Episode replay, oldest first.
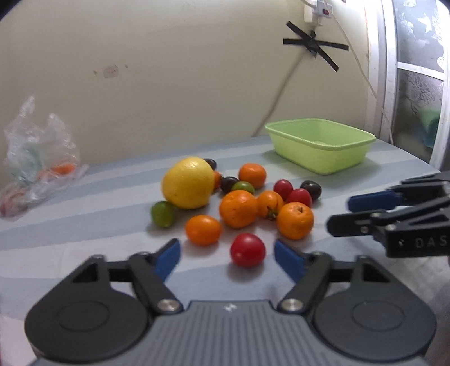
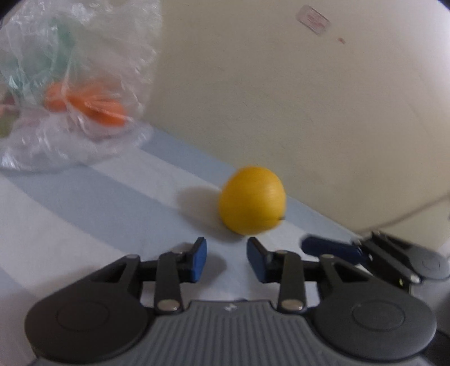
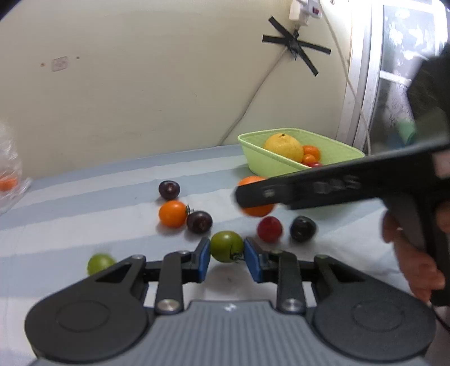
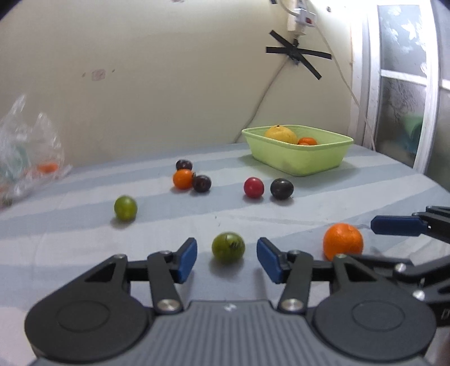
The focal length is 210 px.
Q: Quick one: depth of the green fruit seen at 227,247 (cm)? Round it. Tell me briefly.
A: 16 cm or so.
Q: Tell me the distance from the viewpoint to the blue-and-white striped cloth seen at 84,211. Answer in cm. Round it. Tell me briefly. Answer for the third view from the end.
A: About 13 cm from the camera.
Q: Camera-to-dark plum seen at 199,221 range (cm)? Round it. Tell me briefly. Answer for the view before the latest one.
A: Somewhere near 20 cm.
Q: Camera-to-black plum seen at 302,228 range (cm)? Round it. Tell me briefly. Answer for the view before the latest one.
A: 19 cm or so.
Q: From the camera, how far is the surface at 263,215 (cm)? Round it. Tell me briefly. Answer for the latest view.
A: 23 cm or so.
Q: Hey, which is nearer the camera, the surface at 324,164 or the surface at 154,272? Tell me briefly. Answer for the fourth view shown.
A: The surface at 154,272 sits closer.
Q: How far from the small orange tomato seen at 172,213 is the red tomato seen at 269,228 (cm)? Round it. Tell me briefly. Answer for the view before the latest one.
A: That's roughly 10 cm.
